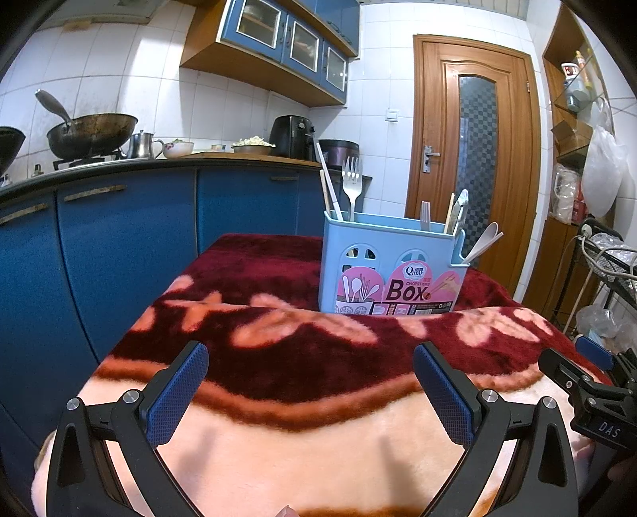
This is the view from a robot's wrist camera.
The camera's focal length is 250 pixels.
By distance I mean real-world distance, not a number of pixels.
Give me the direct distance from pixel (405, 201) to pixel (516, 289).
approx. 94.8 cm
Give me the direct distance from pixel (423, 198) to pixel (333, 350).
approx. 146.0 cm
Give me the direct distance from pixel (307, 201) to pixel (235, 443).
approx. 100.6 cm
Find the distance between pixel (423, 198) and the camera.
approx. 138.8 cm
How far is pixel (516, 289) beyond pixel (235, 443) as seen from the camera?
approx. 105.8 cm
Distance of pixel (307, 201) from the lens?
approx. 103.6 cm
